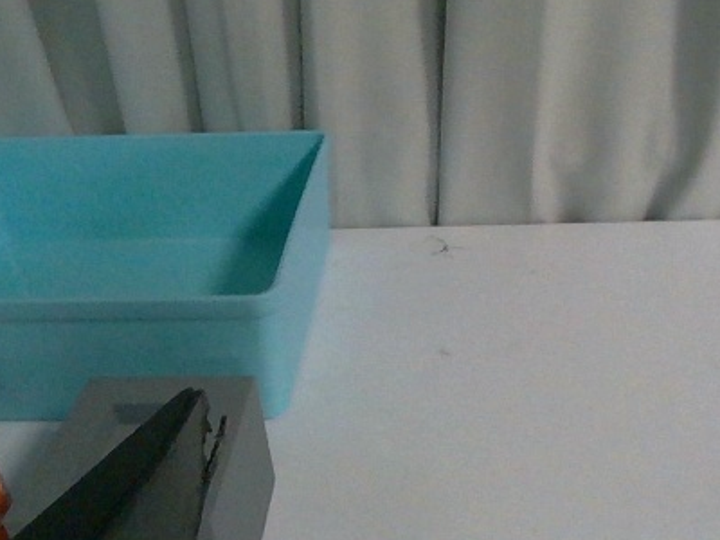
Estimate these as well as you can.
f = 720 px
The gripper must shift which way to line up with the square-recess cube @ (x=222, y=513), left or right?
Going by the photo, left.
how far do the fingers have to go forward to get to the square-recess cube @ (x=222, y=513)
Looks like 13.5 centimeters.
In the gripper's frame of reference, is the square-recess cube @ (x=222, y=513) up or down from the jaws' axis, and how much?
It's 19.5 centimeters down.
